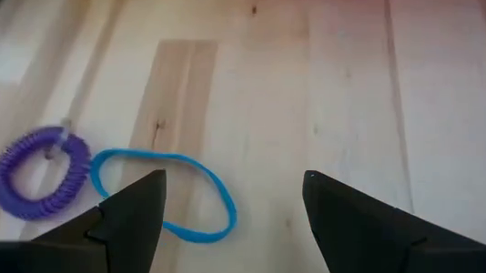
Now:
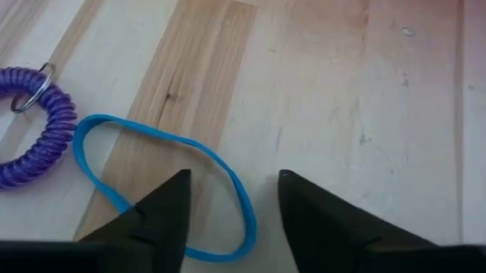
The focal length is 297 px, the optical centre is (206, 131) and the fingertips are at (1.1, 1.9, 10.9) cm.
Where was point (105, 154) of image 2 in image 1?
[116, 177]
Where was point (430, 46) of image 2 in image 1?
[365, 40]
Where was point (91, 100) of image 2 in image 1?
[101, 139]
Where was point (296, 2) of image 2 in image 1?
[249, 30]
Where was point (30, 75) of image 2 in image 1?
[55, 130]
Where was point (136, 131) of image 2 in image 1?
[136, 156]
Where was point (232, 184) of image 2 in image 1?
[214, 182]
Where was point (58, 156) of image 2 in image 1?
[81, 185]
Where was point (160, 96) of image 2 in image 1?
[152, 126]
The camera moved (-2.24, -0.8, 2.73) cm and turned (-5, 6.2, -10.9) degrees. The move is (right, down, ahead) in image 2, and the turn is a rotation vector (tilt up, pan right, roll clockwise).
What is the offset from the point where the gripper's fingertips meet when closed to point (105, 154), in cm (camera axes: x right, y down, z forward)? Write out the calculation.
Same point in image 1: (116, 177)
Lens distortion: small
Without the rotation = (116, 177) rotated by (5, -6.2, 10.9) degrees = (76, 131)
Parallax in x = 76 - 105 = -29 px
Pixels from centre = 76 - 206 = -130 px
Depth = (focal length · move right - pixels from centre · move ahead) / parallax = (297 · (-2.24) - (-130) · 2.73) / (-29) = (-665.28 - (-354.9)) / (-29) = -310.38 / (-29) = 10.7 cm
Right of the camera = (x - centre x) · depth / focal length = (105 - 206) · 10.7 / 297 = -3.6 cm
Down from the camera = (y - centre y) · depth / focal length = (154 - 131) · 10.7 / 297 = 0.8 cm
Offset = (right, down, depth) - fingertips = (-3.6, 0.8, 10.7) - (1.1, 1.9, 10.9) = (-4.7, -1.1, -0.2) cm
Is that point where the fingertips would close? maybe
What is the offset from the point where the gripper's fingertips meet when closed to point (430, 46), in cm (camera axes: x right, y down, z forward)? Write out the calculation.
Same point in image 1: (365, 40)
Lens distortion: small
Without the rotation = (365, 40) rotated by (5, -6.2, 10.9) degrees = (345, 45)
Parallax in x = 345 - 430 = -85 px
Pixels from centre = 345 - 206 = 139 px
Depth = (focal length · move right - pixels from centre · move ahead) / parallax = (297 · (-2.24) - 139 · 2.73) / (-85) = (-665.28 - 379.47) / (-85) = -1044.75 / (-85) = 12.3 cm
Right of the camera = (x - centre x) · depth / focal length = (430 - 206) · 12.3 / 297 = 9.3 cm
Down from the camera = (y - centre y) · depth / focal length = (46 - 131) · 12.3 / 297 = -3.5 cm
Offset = (right, down, depth) - fingertips = (9.3, -3.5, 12.3) - (1.1, 1.9, 10.9) = (8.2, -5.4, 1.4) cm
Is that point where the fingertips would close? no
